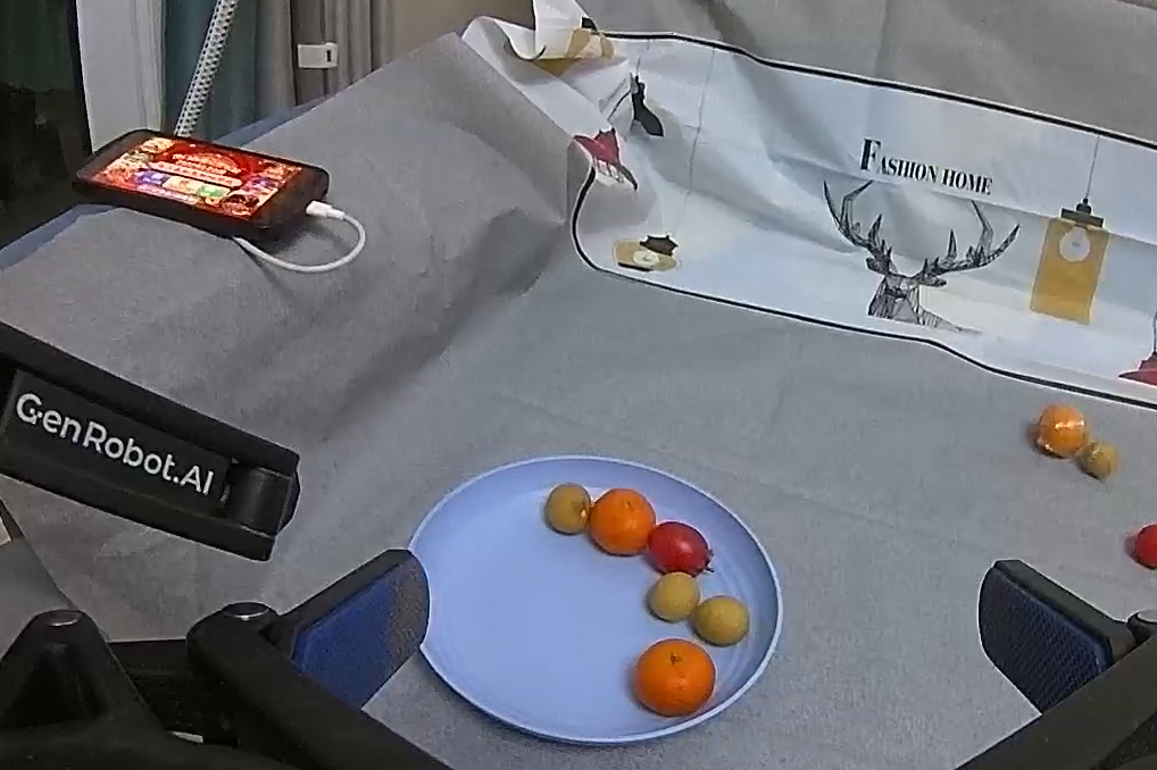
After rotating the image 180 degrees, is the phone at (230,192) on the right or left of the small orange at (671,679)?
right
If a person has spotted the phone, is looking rightward in the picture the right advice for finding the small orange at (671,679)?
yes
